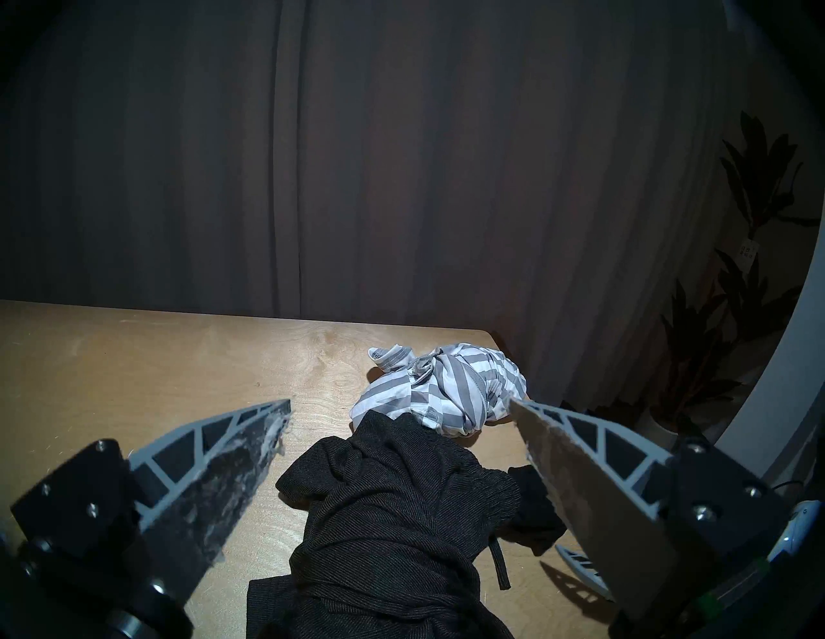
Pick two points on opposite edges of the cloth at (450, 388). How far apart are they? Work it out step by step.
Actual size ≈ 21.5 cm
Opposite edges: (372, 382), (526, 395)
Apparent size = √((526 − 372)² + (395 − 382)²) = 155 px
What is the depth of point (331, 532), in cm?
19.8
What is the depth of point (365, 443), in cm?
28.0
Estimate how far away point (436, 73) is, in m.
0.839
